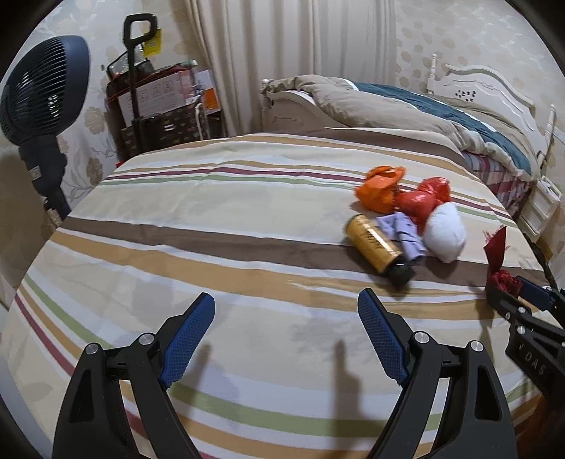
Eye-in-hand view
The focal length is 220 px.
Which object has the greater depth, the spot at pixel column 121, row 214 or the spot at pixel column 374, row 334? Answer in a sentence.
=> My answer is the spot at pixel column 121, row 214.
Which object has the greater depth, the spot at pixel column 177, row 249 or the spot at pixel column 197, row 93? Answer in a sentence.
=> My answer is the spot at pixel column 197, row 93.
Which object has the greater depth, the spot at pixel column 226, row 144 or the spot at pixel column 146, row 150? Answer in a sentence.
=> My answer is the spot at pixel column 146, row 150.
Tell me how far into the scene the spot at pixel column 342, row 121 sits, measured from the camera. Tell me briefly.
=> About 56.0 centimeters.
